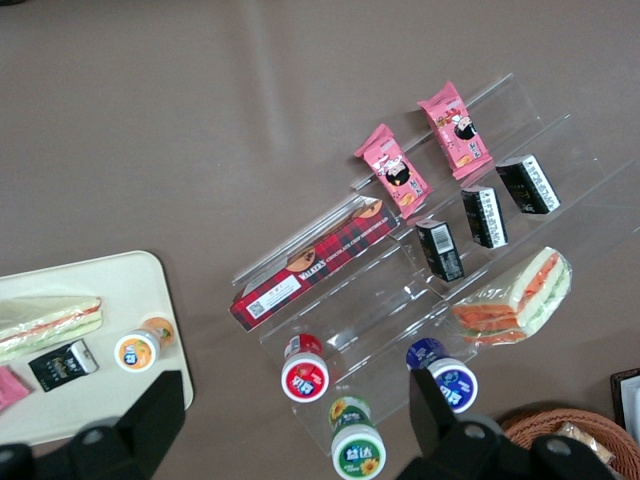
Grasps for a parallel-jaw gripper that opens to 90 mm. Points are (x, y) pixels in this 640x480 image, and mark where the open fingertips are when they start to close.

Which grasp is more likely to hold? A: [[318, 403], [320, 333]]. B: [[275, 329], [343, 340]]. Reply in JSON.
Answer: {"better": "A", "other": "misses"}

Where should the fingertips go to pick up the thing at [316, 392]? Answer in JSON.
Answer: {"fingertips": [[274, 371], [334, 368]]}

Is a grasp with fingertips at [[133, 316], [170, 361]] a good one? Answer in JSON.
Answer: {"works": true}

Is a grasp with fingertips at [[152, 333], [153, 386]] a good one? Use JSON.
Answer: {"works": false, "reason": "finger_hits_object"}

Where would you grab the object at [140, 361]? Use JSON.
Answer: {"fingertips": [[125, 326], [164, 362]]}

